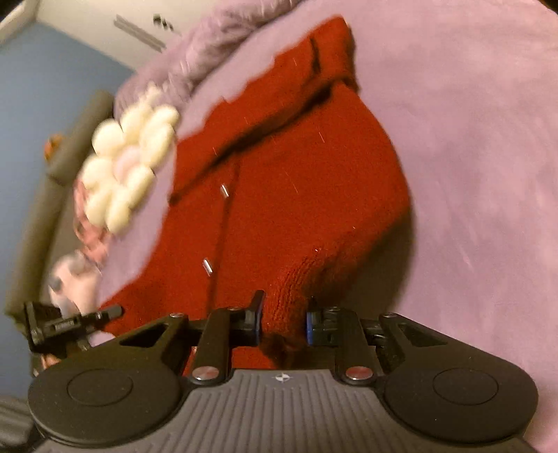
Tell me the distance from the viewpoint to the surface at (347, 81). Close to 267 millimetres.
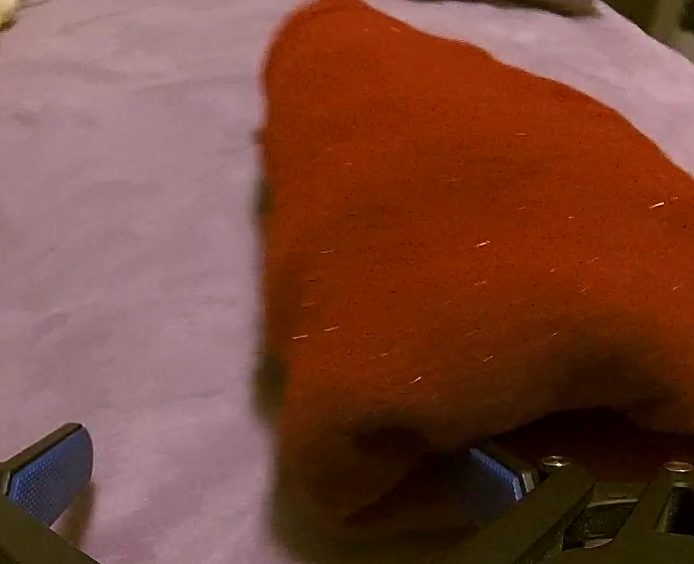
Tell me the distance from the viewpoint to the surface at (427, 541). Close to 169 millimetres.
